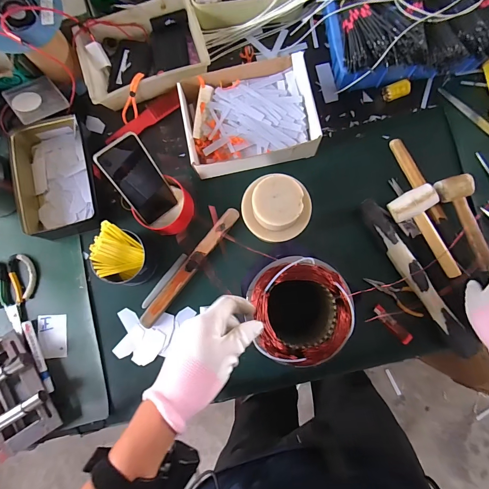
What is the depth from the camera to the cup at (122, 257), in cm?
56.9
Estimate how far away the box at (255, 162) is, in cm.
60.2
